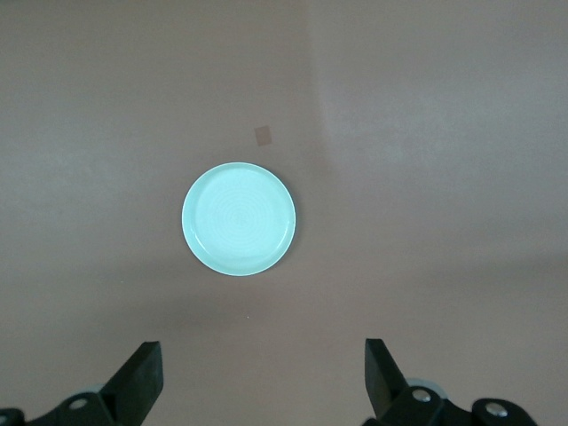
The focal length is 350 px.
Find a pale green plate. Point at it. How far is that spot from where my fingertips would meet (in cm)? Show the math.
Where the fingertips would meet: pixel (265, 346), depth ≈ 16.4 cm
Pale green plate: pixel (237, 212), depth ≈ 57.2 cm
Ahead = object depth - fingertip depth = 57.2 - 16.4 = 40.8 cm
Right of the fingertips ≈ -7.2 cm
Down from the fingertips ≈ -6.9 cm
Total distance = sqrt(ahead^2 + right^2 + down^2) = sqrt(40.8^2 + (-7.2)^2 + (-6.9)^2) = 42.0 cm
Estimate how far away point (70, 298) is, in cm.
58.8
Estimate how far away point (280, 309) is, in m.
0.59
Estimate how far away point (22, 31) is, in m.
0.55
